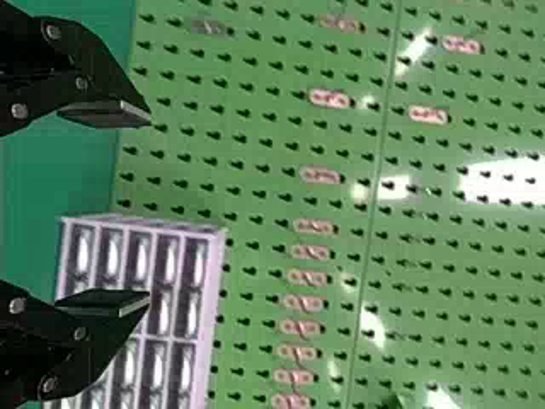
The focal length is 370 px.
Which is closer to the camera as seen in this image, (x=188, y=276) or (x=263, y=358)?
(x=188, y=276)

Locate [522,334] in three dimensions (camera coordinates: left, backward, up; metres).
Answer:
(-0.519, -0.714, -0.272)

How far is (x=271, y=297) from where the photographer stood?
0.729 meters

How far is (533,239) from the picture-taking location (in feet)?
2.326

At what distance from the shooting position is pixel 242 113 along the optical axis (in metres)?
0.732

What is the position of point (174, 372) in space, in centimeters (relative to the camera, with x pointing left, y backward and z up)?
(14.7, -56.8, -25.4)

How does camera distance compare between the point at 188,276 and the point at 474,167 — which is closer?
the point at 188,276

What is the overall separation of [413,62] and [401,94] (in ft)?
0.226

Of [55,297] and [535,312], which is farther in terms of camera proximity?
[535,312]

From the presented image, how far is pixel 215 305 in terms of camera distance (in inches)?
27.03

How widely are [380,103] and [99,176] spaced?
0.531 meters

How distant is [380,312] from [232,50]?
23.03 inches

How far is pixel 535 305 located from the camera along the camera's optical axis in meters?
0.712

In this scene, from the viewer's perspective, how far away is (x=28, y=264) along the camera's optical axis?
504mm

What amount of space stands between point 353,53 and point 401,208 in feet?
1.066

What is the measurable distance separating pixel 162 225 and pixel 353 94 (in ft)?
1.400

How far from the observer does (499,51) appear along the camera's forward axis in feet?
2.322

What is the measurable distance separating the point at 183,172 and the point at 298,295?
0.323 metres

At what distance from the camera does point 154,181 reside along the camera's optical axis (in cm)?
72.8

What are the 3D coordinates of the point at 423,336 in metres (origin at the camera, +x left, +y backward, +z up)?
(-0.305, -0.714, -0.267)

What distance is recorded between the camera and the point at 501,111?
27.68 inches
